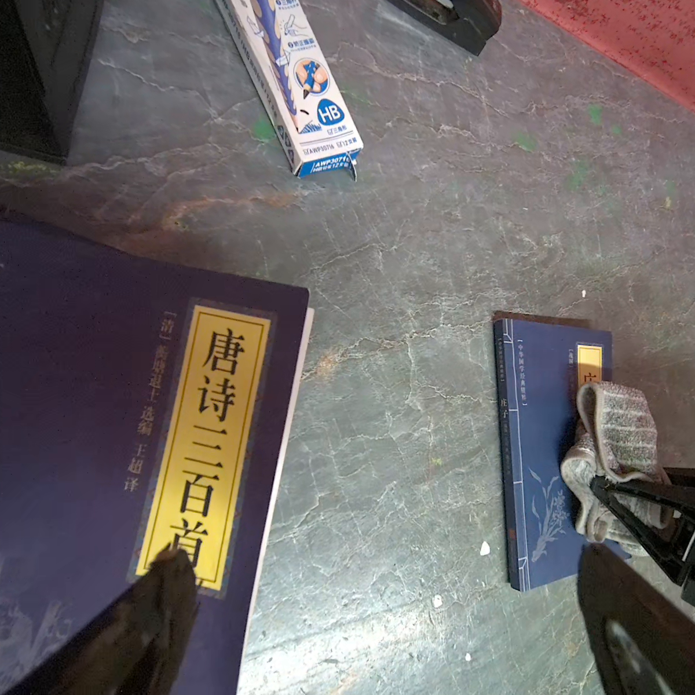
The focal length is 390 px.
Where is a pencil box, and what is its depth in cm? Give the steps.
Position in the image: (311, 102)
Edge pixels: (260, 96), (328, 65)
Apparent span = √((328 − 260)² + (96 − 65)²) = 75 px
True span ≈ 5.0 cm
Distance from the camera = focal length × true span ÷ apparent span = 390 × 5.0 ÷ 75 = 26.0 cm
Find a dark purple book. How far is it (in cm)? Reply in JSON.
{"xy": [45, 421], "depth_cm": 13.4}
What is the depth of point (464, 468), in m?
0.282
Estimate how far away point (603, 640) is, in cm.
8.5
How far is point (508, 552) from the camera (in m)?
0.290
